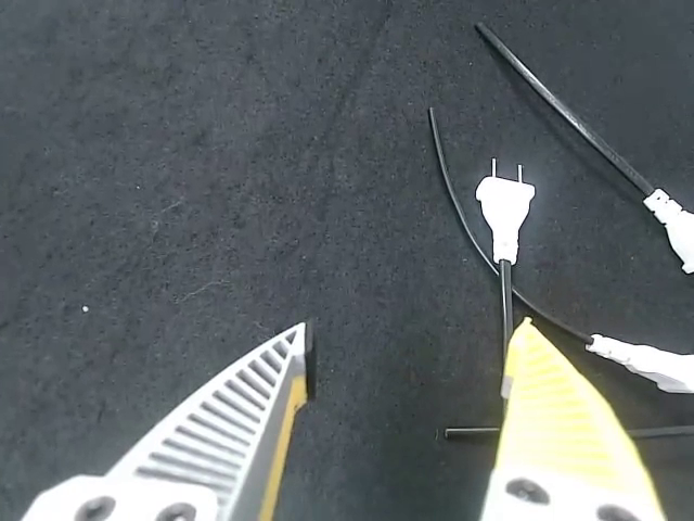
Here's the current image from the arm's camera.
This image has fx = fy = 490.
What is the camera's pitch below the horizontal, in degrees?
68 deg.
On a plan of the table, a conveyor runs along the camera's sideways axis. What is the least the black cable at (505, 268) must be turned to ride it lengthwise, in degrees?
89 deg.
